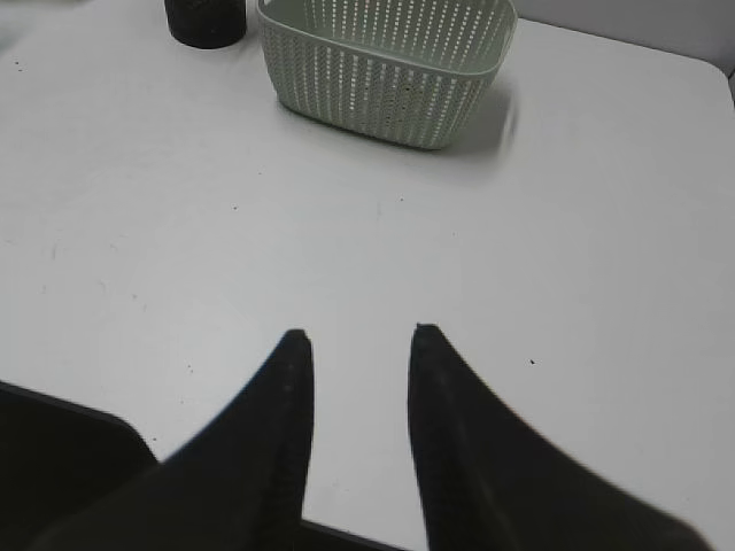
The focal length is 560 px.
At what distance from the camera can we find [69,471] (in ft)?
1.039

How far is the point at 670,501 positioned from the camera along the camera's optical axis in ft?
1.099

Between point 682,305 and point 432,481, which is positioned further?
point 682,305

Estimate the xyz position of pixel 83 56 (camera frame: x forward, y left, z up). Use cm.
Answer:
(52.7, 26.6, 18.4)

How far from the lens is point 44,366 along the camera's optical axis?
0.347 metres

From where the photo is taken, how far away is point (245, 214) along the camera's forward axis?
434 mm

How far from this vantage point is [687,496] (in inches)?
13.28

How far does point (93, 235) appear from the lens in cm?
40.8

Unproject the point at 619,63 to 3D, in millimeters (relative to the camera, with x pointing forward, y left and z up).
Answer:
(617, -271, 208)

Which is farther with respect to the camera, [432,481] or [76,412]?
[76,412]

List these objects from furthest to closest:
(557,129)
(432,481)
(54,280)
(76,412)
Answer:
(557,129), (54,280), (76,412), (432,481)

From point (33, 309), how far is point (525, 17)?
0.592 m

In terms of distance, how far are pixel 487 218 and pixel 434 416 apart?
0.379 m

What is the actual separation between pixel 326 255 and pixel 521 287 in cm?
14.7

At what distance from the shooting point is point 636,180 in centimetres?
50.3

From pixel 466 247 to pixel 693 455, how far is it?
19.9 centimetres

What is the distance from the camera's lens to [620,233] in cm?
46.2

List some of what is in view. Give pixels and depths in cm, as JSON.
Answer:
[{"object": "basket", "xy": [384, 63], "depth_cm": 42.1}]
